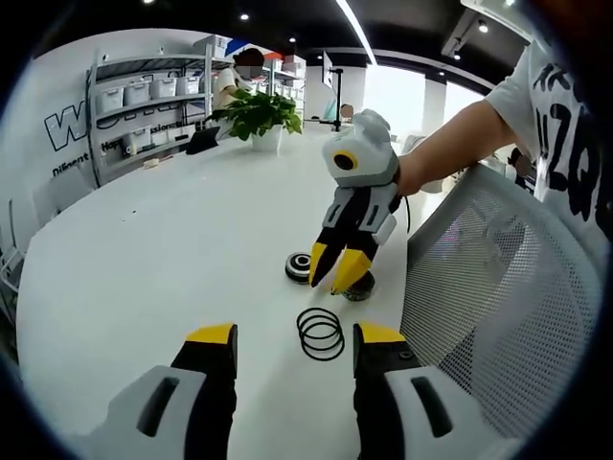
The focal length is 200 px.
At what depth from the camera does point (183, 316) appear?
0.624ft

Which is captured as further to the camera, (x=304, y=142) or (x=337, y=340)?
(x=304, y=142)

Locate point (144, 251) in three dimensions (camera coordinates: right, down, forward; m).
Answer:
(-0.283, 0.032, 0.275)

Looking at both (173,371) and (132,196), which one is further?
(132,196)

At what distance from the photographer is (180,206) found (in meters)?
0.41

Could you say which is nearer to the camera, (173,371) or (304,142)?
(173,371)

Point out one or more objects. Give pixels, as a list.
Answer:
- rings [321,332]

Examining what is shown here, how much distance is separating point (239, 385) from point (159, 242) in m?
0.29

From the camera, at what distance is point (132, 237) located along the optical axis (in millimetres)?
305

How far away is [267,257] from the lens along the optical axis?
0.938 feet

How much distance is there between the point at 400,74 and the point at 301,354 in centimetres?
544.7

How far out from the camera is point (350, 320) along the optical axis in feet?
0.67

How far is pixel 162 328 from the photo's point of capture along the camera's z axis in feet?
0.56

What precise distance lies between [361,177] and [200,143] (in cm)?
102.2

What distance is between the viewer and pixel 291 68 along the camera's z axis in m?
3.12

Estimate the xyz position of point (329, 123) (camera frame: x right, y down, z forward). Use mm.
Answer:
(243, -1104, 1819)

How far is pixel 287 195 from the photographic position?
466 mm

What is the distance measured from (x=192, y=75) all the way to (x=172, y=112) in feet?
2.12
